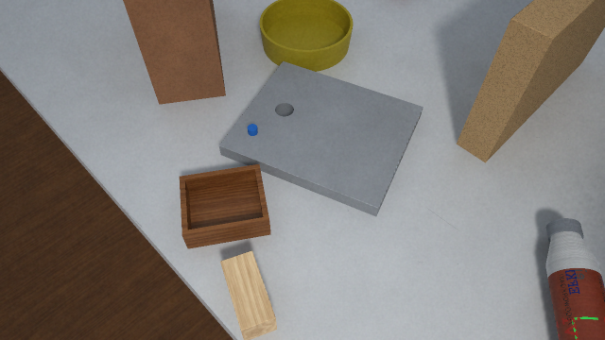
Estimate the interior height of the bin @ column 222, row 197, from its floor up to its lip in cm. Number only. 2.2
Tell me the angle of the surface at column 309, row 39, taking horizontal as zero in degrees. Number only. 0
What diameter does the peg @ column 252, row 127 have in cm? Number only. 1.1
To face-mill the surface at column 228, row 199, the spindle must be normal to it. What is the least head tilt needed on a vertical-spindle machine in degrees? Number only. 0
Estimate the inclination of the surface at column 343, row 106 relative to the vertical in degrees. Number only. 90
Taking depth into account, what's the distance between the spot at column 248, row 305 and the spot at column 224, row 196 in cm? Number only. 13.4
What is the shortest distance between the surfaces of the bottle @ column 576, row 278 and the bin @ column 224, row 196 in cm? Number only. 26.2
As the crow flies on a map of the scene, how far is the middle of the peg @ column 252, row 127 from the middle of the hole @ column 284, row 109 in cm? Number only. 5.0
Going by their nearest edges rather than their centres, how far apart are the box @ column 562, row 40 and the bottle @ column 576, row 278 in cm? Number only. 9.7
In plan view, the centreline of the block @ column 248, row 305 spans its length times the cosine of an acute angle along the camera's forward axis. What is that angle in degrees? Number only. 22
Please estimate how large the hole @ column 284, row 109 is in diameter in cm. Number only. 2.2
